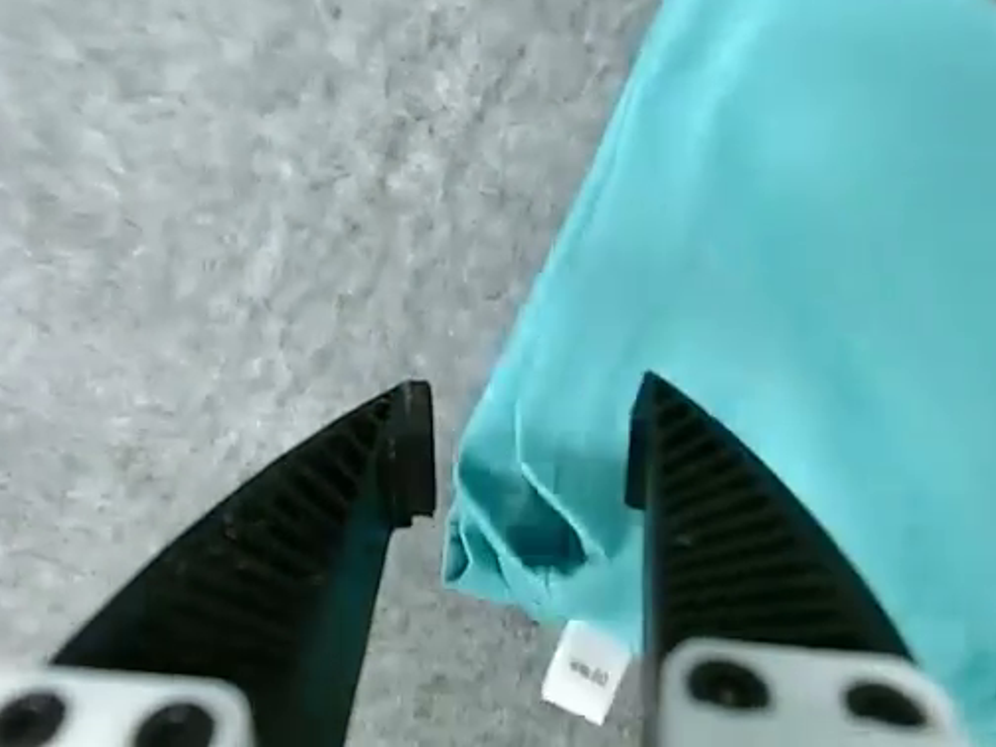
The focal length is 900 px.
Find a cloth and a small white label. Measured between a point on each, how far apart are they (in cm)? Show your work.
Cloth: pixel (510, 520), depth ≈ 17.5 cm
Small white label: pixel (589, 668), depth ≈ 19.9 cm
Gap in the image plane ≈ 4.4 cm
Depth gap = 19.9 - 17.5 = 2.4 cm
Total distance = √(gap in the image plane² + depth gap²) = √(4.4² + 2.4²) = 5.0 cm
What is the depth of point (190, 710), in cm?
7.2
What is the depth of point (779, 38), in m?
0.160
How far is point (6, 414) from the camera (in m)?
0.183
